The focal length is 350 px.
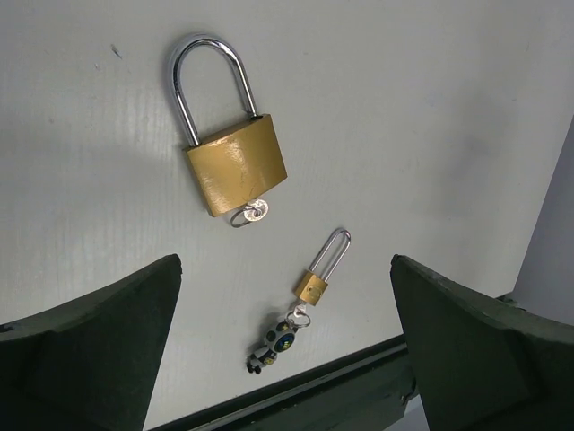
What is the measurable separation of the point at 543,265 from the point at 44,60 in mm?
906

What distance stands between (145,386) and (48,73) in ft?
0.527

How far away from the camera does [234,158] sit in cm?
23.3

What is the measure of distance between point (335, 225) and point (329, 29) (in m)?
0.169

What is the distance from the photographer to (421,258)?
1.522 ft

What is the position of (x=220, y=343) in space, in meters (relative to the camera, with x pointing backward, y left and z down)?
(-0.296, 0.058, 0.103)

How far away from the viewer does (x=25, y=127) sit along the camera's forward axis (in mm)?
176

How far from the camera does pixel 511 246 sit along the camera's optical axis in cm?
66.9

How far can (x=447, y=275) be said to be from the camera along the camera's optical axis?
52.9cm

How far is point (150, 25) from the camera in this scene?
19.6cm

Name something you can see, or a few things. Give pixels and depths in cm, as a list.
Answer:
- boxy brass padlock (234,168): 23.5 cm
- silver key (256,212): 27.7 cm
- matte white worktop (430,108): 38.0 cm

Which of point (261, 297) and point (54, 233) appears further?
point (261, 297)

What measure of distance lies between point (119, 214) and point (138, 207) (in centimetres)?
1.2

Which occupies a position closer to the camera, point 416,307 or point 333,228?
point 416,307

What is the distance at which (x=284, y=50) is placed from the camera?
0.252 m

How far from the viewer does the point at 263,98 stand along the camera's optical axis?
0.253m

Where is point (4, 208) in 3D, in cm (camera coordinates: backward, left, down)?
(-18.0, 14.8, -0.6)

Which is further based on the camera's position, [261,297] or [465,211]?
[465,211]
